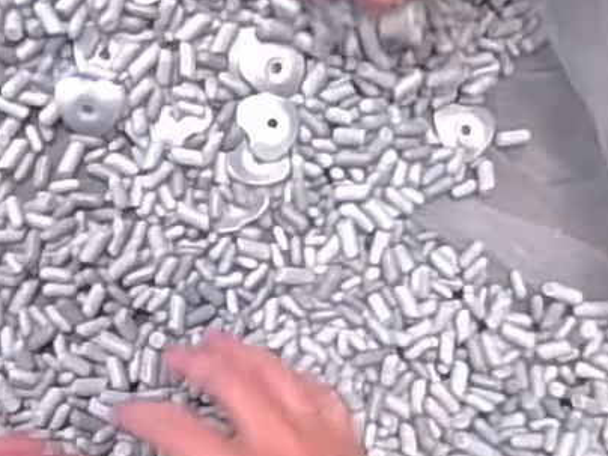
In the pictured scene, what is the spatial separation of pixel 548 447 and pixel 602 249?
11.6 cm

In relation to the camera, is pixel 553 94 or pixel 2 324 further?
pixel 553 94

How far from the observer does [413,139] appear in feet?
1.765

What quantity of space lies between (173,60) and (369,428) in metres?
0.227

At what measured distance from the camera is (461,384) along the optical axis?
20.31 inches

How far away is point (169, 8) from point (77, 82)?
64 mm

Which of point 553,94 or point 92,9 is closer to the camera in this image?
point 92,9

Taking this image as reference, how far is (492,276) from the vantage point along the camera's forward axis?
1.767 feet

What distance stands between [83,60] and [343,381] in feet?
0.741

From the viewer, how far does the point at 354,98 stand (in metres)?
0.527

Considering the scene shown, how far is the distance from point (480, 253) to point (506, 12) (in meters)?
0.147

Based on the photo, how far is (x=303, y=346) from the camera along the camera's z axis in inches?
19.90

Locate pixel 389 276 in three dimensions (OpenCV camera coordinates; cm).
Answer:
(4.7, 2.7, 51.7)

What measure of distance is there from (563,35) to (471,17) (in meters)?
0.053

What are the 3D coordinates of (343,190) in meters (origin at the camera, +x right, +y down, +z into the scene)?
(0.022, -0.021, 0.524)

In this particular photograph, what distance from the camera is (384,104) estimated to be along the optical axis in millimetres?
536

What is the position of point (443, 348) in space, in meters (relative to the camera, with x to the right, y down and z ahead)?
(0.077, 0.067, 0.519)

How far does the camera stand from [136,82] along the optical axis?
50.5 cm

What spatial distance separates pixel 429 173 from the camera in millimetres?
539

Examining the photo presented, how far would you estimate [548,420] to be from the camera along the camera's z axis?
1.696ft
